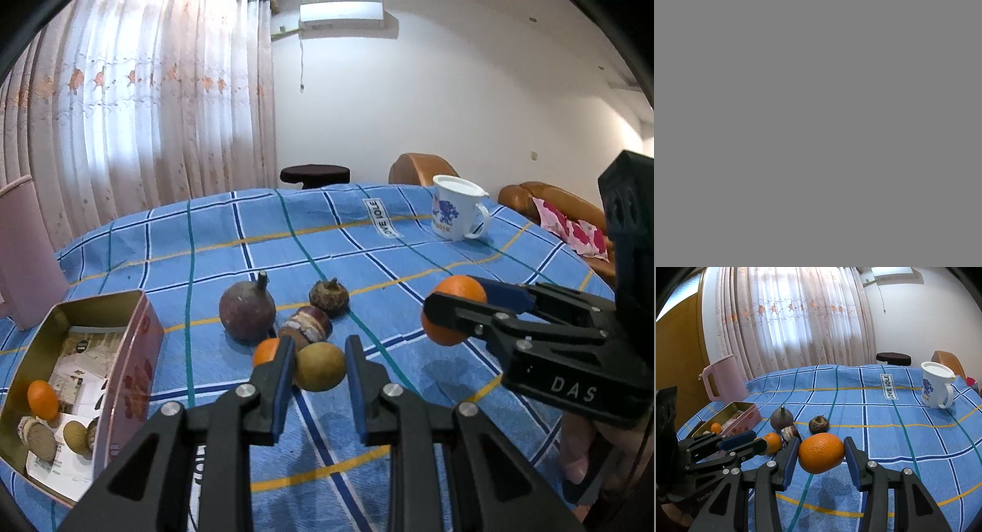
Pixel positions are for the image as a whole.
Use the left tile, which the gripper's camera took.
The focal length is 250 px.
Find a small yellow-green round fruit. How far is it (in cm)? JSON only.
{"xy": [321, 365], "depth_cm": 11.5}
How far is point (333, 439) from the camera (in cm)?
13.3
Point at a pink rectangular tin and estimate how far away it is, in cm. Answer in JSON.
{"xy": [141, 328], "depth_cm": 16.4}
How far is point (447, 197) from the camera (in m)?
0.354
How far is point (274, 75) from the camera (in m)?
1.836
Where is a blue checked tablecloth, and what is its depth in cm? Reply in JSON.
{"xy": [409, 254], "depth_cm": 33.7}
